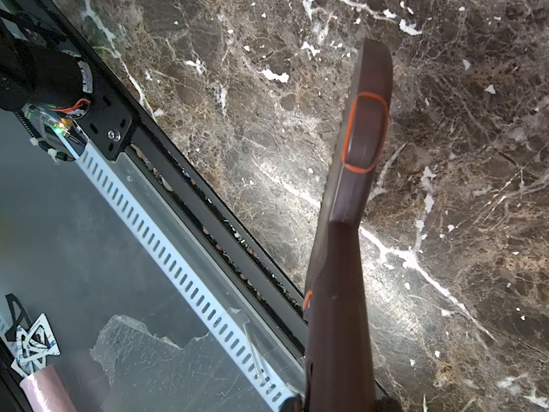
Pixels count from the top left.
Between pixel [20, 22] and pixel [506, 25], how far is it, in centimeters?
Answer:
56.2
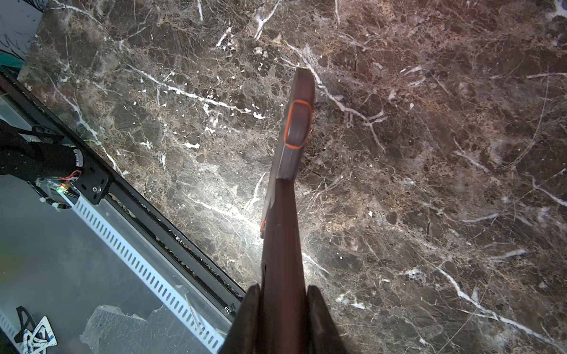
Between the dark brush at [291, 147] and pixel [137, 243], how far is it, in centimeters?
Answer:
41.3
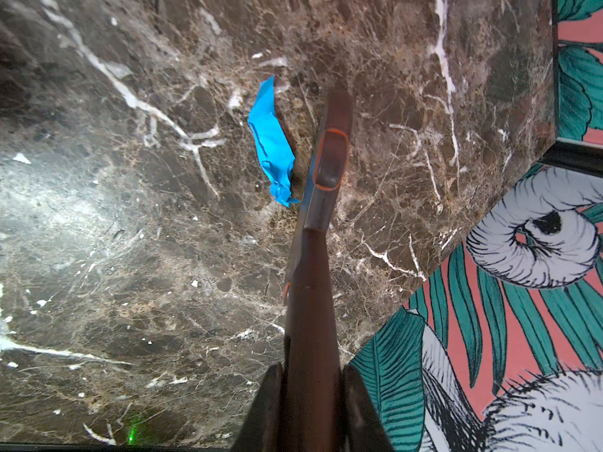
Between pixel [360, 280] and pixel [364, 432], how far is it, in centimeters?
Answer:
31.0
